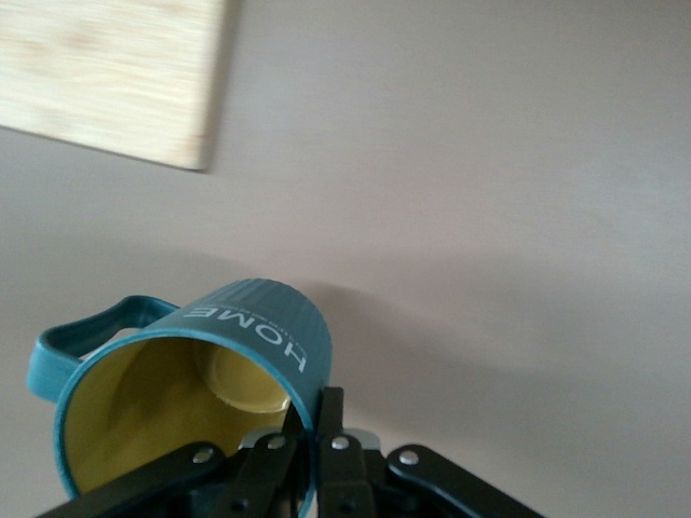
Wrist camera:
Pixel [98, 294] and the cup at pixel [204, 378]: which is further from the camera? pixel [98, 294]
Determine whether pixel [306, 147] is positioned at a distance of less than 0.4 meters from the camera. Yes.
Estimate how far from the lens pixel [181, 317] is. Give it in meters. No need to be exact. 0.14
